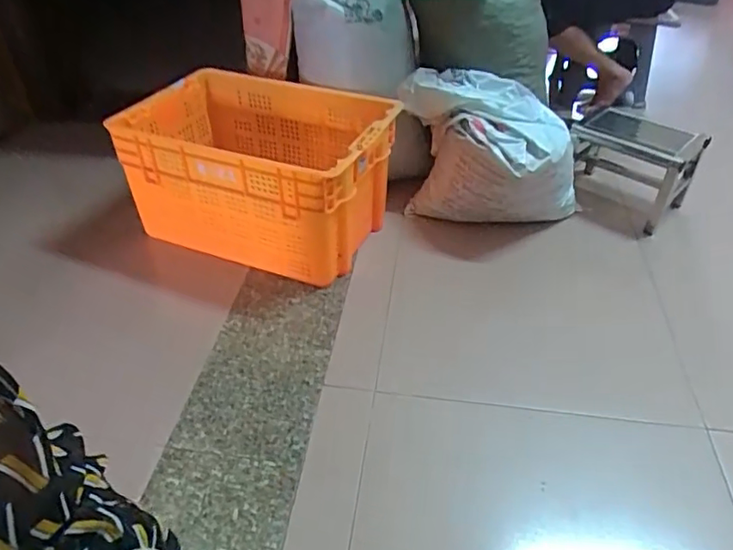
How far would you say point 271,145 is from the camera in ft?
5.505

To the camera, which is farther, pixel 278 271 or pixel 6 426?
pixel 278 271

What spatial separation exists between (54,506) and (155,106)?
57.83 inches

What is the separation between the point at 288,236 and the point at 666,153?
99.0cm

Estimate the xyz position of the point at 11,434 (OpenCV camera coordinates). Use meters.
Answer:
(-0.170, 0.076, 0.275)

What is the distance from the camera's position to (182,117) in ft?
5.249

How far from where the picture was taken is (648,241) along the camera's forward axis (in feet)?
5.126

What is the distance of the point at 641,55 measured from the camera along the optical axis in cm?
233.4

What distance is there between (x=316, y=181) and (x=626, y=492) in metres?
0.795

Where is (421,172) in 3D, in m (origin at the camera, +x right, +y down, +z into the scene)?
(0.163, -0.304, 1.701)

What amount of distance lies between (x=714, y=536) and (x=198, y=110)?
4.980ft

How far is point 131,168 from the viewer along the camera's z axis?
4.566ft

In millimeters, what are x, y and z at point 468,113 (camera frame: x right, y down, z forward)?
(261, -411, 1466)

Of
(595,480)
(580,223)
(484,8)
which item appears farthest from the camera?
(580,223)

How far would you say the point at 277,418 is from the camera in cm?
107.5

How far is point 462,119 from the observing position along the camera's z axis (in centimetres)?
145.2

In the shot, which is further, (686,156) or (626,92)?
(626,92)

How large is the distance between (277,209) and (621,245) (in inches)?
37.75

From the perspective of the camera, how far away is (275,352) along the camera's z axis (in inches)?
47.37

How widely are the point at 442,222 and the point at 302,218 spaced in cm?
49.0

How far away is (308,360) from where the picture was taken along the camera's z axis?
3.906 ft

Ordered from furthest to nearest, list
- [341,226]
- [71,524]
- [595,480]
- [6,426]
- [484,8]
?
[484,8]
[341,226]
[595,480]
[71,524]
[6,426]

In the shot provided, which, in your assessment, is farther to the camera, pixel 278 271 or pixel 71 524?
pixel 278 271
